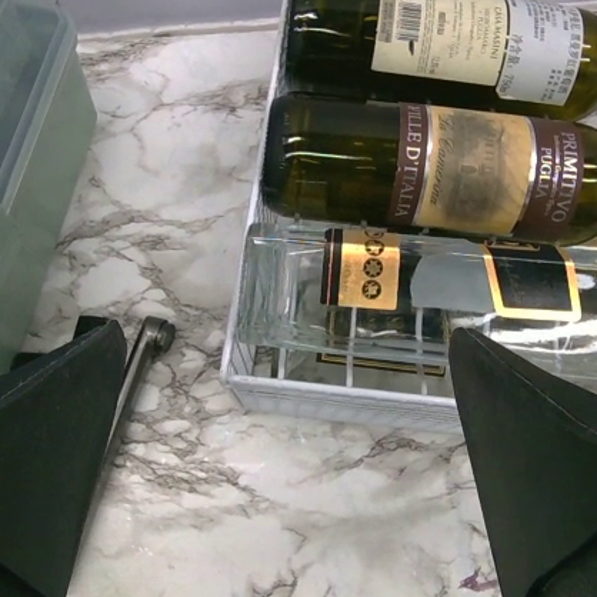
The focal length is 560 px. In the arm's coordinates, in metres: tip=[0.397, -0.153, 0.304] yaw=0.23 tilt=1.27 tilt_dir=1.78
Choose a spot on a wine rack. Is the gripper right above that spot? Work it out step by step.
Wine rack: at (322, 392)
Going straight down, the gripper lands at: (283, 445)
Offset right in the image ≈ 0.018 m
Offset up in the image ≈ 0.012 m
Image right, in the arm's axes = (cos(yaw), sin(yaw)) = (cos(0.23), sin(0.23)) = (0.974, 0.228)
Image up, in the arm's axes = (-sin(yaw), cos(yaw)) = (-0.228, 0.974)
Move = offset right × image right + offset up × image up = 0.018 × (0.974, 0.228) + 0.012 × (-0.228, 0.974) = (0.015, 0.016) m
Goal = tip + move = (0.397, -0.153) + (0.015, 0.016) = (0.412, -0.137) m
Length of the move = √(0.015² + 0.016²) = 0.022 m
Lined up (within 0.02 m)? 0.022 ≥ 0.02, so no
